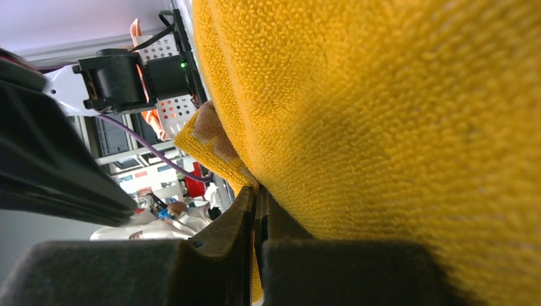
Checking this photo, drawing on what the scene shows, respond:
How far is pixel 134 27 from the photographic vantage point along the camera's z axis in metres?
0.631

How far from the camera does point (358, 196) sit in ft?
0.229

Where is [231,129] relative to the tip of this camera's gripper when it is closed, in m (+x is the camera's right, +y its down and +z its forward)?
(-0.013, -0.030, -0.015)

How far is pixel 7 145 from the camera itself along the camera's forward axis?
0.340 ft

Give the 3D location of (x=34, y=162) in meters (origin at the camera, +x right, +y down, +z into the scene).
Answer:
(-0.094, 0.003, 0.108)

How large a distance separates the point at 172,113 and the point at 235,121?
0.524 meters

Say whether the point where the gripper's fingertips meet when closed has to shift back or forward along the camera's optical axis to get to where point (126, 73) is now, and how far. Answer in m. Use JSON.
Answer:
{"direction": "forward", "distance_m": 0.229}

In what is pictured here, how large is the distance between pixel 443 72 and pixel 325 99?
0.028 metres

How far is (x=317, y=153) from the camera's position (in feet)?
0.257

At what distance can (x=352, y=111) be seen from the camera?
0.199 feet

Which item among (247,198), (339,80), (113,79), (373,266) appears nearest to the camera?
(373,266)

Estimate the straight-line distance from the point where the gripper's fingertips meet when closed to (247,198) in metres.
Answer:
0.033

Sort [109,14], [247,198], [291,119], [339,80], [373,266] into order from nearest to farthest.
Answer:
[373,266] < [339,80] < [291,119] < [247,198] < [109,14]

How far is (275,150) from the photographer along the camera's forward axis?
9.9cm

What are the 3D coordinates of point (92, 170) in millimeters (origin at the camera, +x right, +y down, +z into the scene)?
(-88, 8, 133)

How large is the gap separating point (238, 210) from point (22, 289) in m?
0.074

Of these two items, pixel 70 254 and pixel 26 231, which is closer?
pixel 70 254

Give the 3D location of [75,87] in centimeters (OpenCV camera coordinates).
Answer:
(-25.9, -8.9, 36.0)

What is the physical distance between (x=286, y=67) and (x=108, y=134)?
230.3cm

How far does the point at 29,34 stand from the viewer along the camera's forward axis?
597 millimetres

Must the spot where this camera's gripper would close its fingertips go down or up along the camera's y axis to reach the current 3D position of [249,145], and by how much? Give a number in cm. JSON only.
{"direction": "up", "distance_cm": 2.3}

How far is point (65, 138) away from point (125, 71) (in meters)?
0.281

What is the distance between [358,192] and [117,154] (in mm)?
2252

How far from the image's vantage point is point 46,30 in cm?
60.1

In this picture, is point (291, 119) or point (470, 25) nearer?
point (470, 25)

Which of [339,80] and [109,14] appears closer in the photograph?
[339,80]

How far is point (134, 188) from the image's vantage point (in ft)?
7.833
